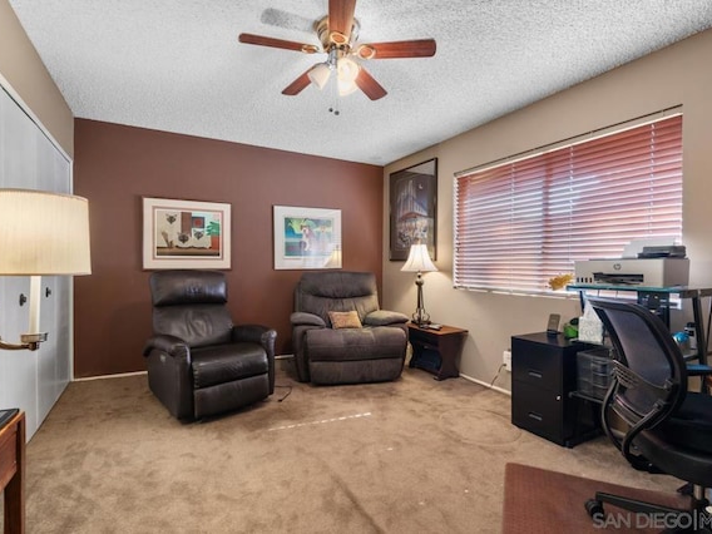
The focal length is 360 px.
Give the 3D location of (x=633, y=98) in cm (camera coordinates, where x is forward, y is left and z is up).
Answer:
(239, -178, 109)

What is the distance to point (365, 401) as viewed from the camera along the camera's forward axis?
9.62ft

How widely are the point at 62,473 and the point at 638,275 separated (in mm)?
3265

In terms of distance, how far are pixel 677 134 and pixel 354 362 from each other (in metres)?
2.78

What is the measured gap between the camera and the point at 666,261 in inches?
75.6

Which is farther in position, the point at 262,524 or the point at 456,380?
the point at 456,380

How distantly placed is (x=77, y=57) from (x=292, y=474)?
9.48ft

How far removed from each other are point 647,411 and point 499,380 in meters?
1.94

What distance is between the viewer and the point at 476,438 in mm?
2357

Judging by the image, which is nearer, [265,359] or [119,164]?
[265,359]

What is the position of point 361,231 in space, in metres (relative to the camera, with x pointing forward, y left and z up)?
(4.78, -0.07, 0.47)

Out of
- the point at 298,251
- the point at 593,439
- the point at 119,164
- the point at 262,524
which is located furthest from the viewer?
the point at 298,251

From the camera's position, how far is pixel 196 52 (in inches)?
87.5

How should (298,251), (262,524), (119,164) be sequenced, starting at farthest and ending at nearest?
(298,251) > (119,164) > (262,524)

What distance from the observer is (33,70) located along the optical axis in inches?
85.0

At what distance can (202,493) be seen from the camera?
1.74 meters

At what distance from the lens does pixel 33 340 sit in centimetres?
113

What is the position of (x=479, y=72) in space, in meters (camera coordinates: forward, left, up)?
(2.51, -0.84, 1.34)

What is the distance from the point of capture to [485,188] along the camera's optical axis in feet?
11.3

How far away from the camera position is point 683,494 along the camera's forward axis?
179 cm

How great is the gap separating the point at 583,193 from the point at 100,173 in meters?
4.15

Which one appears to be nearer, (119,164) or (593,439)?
(593,439)

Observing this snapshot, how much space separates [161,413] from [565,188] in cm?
350
